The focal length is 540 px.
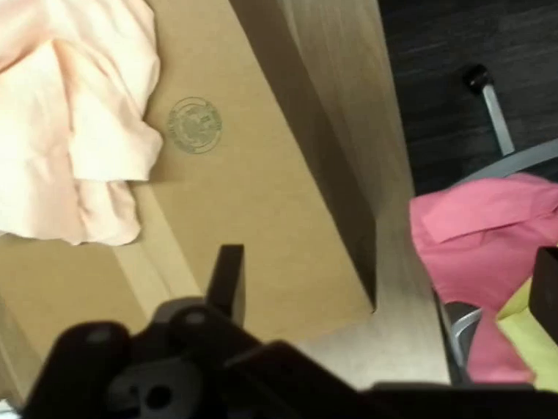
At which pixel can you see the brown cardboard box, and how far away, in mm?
[272, 180], 485 mm

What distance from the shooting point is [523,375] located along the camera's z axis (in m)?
0.385

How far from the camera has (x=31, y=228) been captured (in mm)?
467

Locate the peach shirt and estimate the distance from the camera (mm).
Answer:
(23,114), 439 mm

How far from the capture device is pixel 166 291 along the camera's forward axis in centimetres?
54.1

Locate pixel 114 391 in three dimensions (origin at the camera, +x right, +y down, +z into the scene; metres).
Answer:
(-0.030, 0.033, 0.101)

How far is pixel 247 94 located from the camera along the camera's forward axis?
1.522 feet

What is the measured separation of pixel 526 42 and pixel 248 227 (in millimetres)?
1105

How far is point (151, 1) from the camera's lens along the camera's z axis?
452 mm

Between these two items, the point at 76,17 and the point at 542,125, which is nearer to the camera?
the point at 76,17

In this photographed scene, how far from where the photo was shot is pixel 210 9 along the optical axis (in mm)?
446

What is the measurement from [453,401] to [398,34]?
4.476 ft

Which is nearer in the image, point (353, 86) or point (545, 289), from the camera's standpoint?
point (545, 289)

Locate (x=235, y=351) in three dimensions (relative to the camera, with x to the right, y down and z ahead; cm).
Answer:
(-0.8, 2.7, 10.3)

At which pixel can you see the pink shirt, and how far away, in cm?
(477, 239), 42.3 cm

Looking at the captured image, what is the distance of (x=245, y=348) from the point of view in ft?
0.335

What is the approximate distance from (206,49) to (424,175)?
3.552 feet

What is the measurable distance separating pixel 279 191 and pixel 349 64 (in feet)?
0.935

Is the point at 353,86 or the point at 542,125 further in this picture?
the point at 542,125

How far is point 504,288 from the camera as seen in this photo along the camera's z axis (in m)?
0.392
